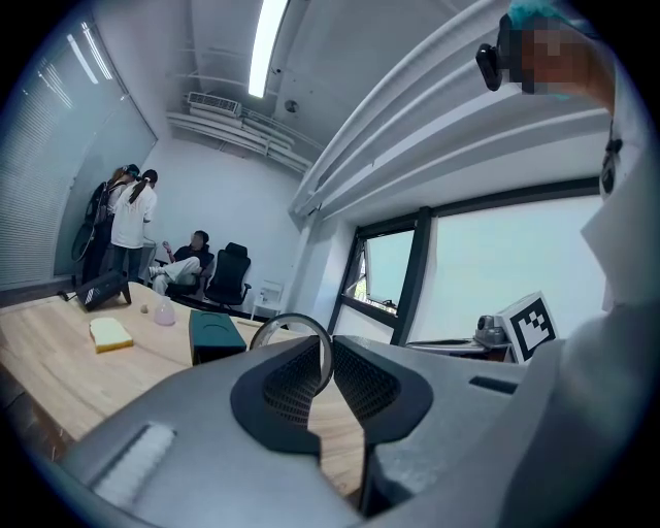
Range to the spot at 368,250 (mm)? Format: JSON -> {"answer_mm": 1899}
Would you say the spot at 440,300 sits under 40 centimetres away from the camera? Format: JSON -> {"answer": false}
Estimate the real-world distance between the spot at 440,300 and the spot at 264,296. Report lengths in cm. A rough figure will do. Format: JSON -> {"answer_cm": 214}
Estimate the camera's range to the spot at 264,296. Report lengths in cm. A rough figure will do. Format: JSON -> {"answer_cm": 217}
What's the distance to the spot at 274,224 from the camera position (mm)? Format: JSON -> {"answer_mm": 2593}
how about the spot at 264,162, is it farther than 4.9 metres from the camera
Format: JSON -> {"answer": false}
